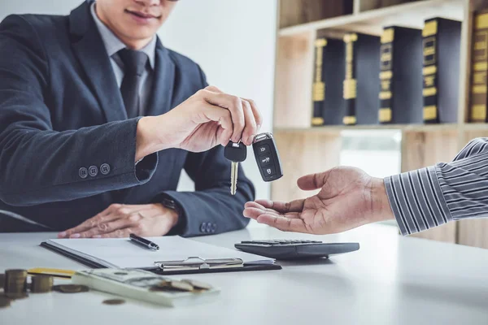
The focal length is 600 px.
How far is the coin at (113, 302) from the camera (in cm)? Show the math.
Edges: (102, 301), (125, 301)
Physical size parallel to the image plane ≈ 2.9 cm
Apparent size = 125 - 102 = 23 px
Distance from the camera = focal length × physical size / apparent size = 600 × 2.9 / 23 = 75.7 cm
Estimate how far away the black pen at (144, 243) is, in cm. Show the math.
Edges: (129, 235), (159, 249)
Physical size parallel to the image plane ≈ 6.6 cm
Apparent size = √((159 - 129)² + (249 - 235)²) = 33 px
Distance from the camera = focal length × physical size / apparent size = 600 × 6.6 / 33 = 120.0 cm
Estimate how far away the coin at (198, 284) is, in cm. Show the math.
Edges: (181, 279), (211, 288)
Physical size parallel to the image plane ≈ 4.2 cm
Apparent size = √((211 - 181)² + (288 - 279)²) = 31 px
Distance from the camera = focal length × physical size / apparent size = 600 × 4.2 / 31 = 81.3 cm
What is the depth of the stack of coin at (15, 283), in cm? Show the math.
Edges: (15, 269), (15, 298)
Physical size parallel to the image plane ≈ 3.8 cm
Apparent size = 298 - 269 = 29 px
Distance from the camera = focal length × physical size / apparent size = 600 × 3.8 / 29 = 78.6 cm
